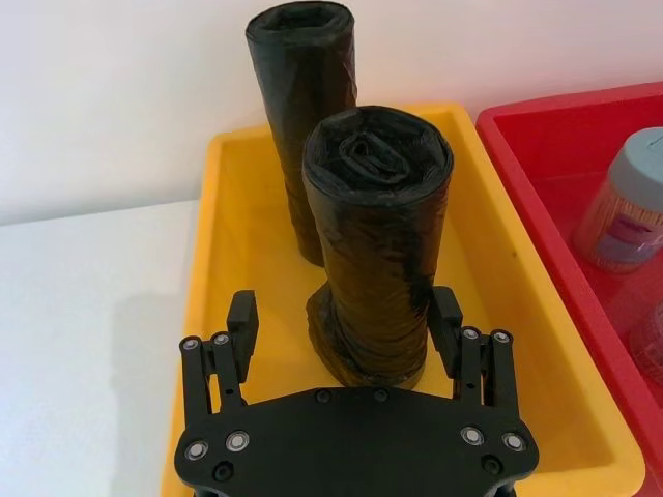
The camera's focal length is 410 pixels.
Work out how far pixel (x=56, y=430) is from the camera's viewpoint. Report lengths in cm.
24.3
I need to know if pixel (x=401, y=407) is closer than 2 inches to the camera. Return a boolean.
False
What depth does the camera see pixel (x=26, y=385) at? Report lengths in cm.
26.1
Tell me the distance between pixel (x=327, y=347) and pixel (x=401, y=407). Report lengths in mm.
106
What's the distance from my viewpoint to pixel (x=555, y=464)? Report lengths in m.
0.191
